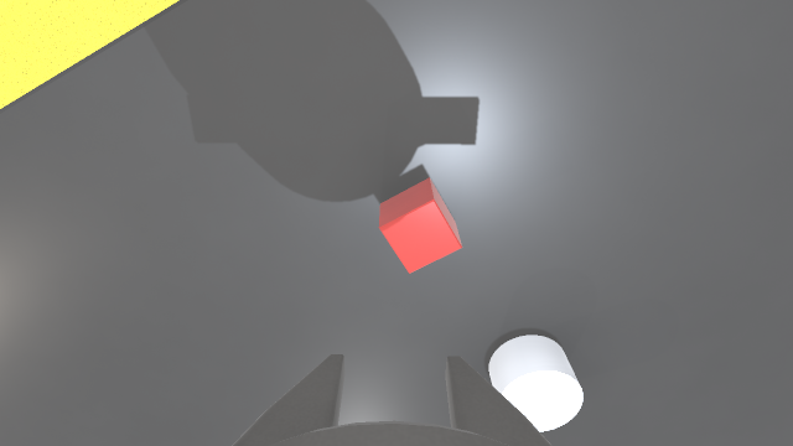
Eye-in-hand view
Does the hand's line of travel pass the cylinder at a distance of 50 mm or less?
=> no
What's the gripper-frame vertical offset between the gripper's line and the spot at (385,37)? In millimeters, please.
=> up: 76
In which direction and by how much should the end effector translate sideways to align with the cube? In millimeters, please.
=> right: 10
